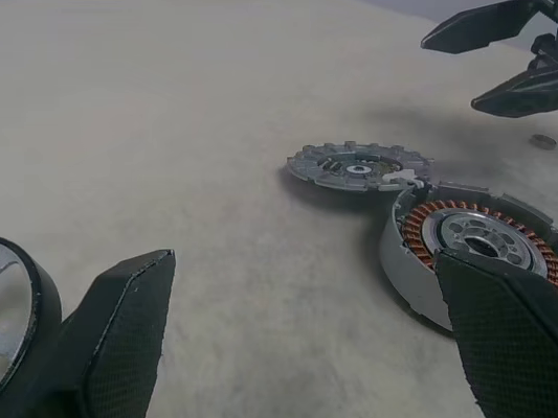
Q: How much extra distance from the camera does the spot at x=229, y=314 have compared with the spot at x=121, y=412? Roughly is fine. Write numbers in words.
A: Four inches
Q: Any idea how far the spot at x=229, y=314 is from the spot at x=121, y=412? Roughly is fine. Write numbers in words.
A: Four inches
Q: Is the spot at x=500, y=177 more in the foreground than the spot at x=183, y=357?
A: No
